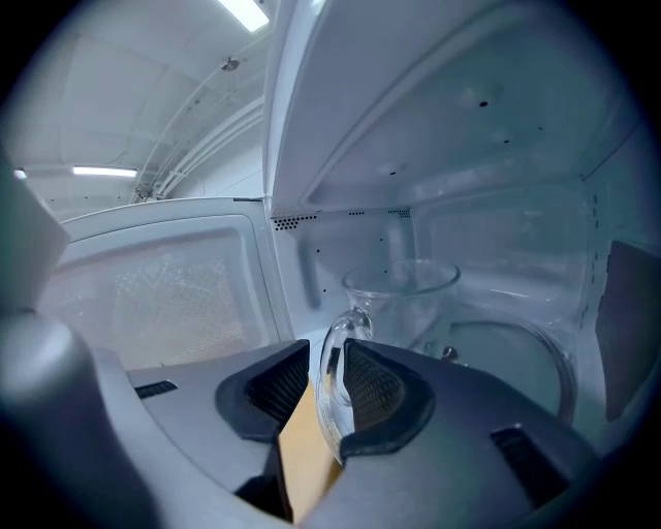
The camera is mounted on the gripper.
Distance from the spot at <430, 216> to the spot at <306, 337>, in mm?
308 mm
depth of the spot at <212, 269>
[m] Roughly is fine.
About 0.16 m from the camera.
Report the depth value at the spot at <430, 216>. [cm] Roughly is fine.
Estimated at 26 cm.
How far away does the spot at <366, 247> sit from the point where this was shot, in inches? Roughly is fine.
11 in or so.
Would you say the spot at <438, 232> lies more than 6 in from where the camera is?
Yes
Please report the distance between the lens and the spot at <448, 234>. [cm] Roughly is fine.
I'd estimate 24 cm.
